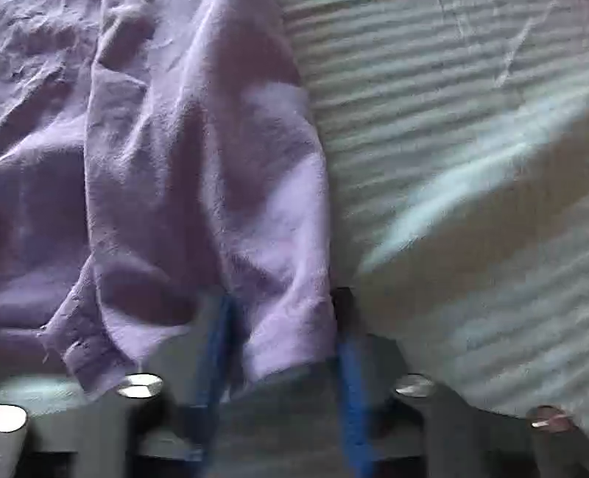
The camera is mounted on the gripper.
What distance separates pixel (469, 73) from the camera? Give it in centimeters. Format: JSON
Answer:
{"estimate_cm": 14.9}
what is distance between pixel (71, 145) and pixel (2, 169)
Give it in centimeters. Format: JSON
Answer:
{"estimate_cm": 3.1}
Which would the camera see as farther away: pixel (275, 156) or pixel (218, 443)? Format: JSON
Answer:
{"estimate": "pixel (275, 156)"}
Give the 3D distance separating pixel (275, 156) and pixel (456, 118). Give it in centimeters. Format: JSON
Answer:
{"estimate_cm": 6.3}
